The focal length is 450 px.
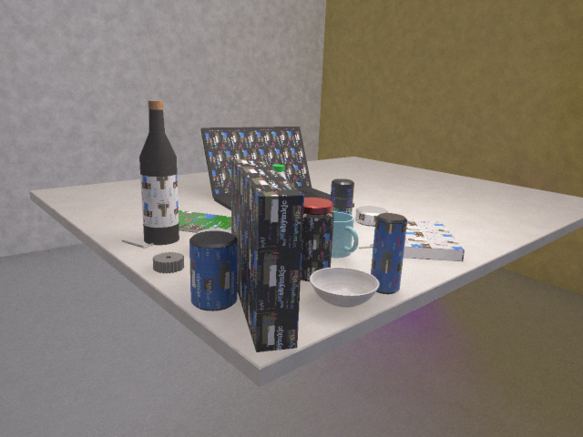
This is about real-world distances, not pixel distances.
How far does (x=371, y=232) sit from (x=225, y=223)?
36.0cm

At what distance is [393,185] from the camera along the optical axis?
169.0cm

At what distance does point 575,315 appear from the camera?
7.746 ft

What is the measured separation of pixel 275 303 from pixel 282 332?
4.5cm

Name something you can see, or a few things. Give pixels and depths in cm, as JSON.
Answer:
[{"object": "jar", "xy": [316, 236], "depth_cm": 79.6}, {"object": "can", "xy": [213, 270], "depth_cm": 68.2}, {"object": "bowl", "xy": [343, 285], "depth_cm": 79.2}]

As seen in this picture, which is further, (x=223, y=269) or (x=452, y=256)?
(x=452, y=256)

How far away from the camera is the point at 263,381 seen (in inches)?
22.77

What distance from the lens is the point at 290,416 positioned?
1560 mm

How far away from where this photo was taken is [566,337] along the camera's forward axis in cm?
214.3

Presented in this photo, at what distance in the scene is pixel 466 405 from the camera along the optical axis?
1648 millimetres

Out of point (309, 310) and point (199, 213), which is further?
point (199, 213)

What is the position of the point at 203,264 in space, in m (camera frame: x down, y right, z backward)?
(0.069, -0.132, -0.680)

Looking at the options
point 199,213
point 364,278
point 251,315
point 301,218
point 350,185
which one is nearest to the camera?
point 301,218

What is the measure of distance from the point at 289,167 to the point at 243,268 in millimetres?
861

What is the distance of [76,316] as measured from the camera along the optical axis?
7.086 feet

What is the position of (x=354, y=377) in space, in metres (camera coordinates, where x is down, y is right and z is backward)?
(0.626, 0.249, -1.785)

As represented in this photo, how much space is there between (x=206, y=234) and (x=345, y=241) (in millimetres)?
335

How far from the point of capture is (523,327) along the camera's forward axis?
87.41 inches
